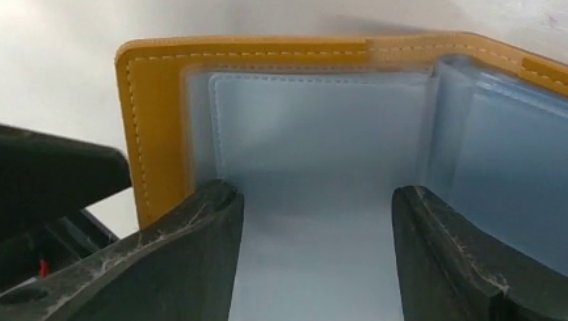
> Find the depth of pixel (357, 18).
16.4 cm.
> Pixel (545, 303) — depth?
6.8 cm.
> Who's closer to the camera, pixel (496, 17) or pixel (100, 313)?
Pixel (100, 313).
> How far from the camera would you say pixel (148, 17) is?
24.7 cm.
> Compared with pixel (434, 296), is pixel (284, 142) farther from the camera? Answer yes or no.
Yes.
> Report the point-to-point distance between pixel (100, 313) and pixel (357, 18).
12.1 cm.
> Determine the distance from pixel (545, 303) to pixel (284, 142).
8.4 cm.
